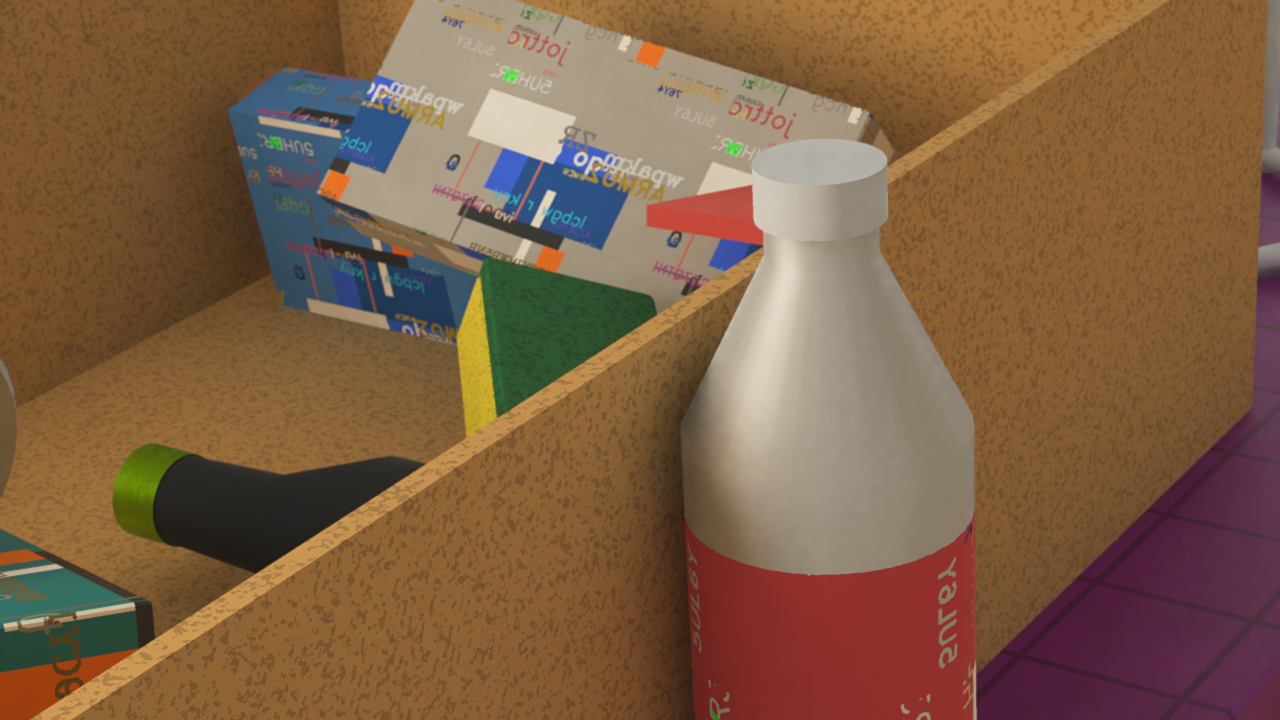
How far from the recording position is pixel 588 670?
2.148 feet

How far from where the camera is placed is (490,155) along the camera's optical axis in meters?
0.959

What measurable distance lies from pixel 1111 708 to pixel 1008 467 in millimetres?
75

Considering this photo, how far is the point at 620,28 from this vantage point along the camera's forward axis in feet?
3.546

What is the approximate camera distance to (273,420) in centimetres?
102.2

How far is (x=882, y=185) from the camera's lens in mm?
626

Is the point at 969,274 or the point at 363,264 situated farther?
the point at 363,264

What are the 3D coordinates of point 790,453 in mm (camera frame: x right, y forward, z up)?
(33, 628, -21)

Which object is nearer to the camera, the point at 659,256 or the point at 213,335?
the point at 659,256

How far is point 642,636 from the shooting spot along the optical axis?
2.206ft

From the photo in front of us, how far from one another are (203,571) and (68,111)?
21.0 centimetres

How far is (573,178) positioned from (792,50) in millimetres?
135

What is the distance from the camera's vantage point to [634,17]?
107.5 cm

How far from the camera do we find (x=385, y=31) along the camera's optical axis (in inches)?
45.17

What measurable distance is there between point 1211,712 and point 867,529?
224 millimetres

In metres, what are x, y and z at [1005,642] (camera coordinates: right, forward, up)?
(0.109, 0.853, -0.085)

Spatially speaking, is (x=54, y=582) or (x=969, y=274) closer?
(x=54, y=582)
